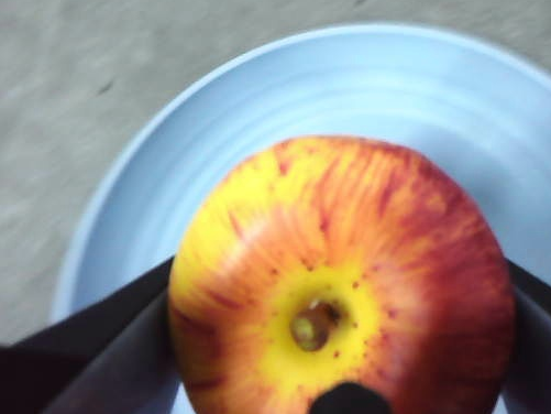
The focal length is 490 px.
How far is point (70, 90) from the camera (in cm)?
22.5
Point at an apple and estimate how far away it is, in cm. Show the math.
Pixel: (337, 262)
Edges: (171, 280), (509, 280)
Size in pixels = 509 - 171 = 338 px
Real size ≈ 6.2 cm
Depth = focal length * real size / size in pixels = 490 * 6.2 / 338 = 9.0 cm
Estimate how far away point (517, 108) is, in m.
0.186
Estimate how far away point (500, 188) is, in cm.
18.6
